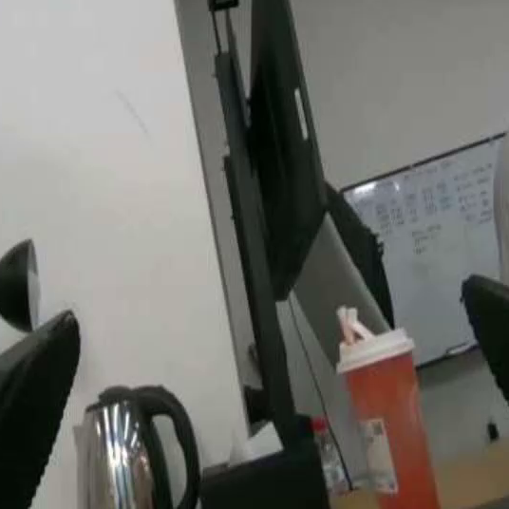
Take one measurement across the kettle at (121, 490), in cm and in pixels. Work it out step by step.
Physical span: about 19.8 cm
Opposite edges: (79, 493), (198, 486)
Apparent span = sqrt((198 - 79)^2 + (493 - 486)^2) = 119 px
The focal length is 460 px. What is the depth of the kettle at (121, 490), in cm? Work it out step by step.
Depth = focal length * physical span / apparent span = 460 * 19.8 / 119 = 76.5 cm
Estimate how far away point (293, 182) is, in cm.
93.1
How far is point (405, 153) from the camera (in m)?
2.864
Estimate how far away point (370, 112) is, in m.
2.891
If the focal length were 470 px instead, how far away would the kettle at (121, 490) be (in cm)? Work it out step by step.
Depth = focal length * physical span / apparent span = 470 * 19.8 / 119 = 78.2 cm
